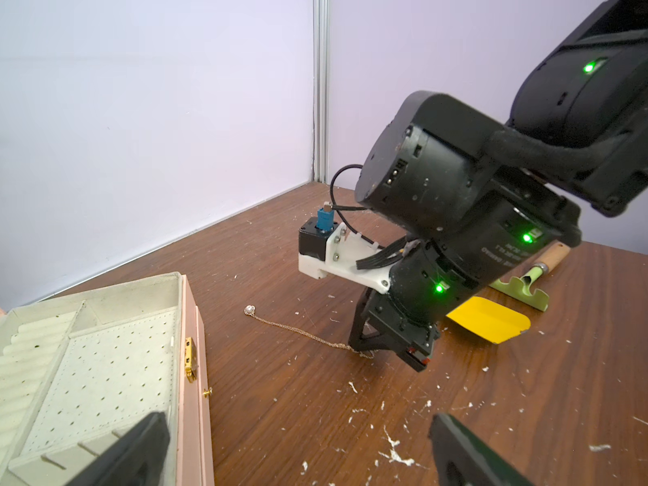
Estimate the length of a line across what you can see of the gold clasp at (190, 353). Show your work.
Physical span ≈ 3.6 cm
Opposite edges: (190, 337), (190, 382)
Span in pixels = 382 - 337 = 45 px
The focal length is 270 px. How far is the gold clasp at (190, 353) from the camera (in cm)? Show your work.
Distance from the camera = focal length × physical span / span in pixels = 270 × 3.6 / 45 = 21.6 cm
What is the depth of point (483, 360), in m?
0.28
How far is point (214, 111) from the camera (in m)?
0.55
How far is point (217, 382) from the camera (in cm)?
28.4
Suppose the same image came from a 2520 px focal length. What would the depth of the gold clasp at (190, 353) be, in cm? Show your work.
Distance from the camera = focal length × physical span / span in pixels = 2520 × 3.6 / 45 = 201.6 cm
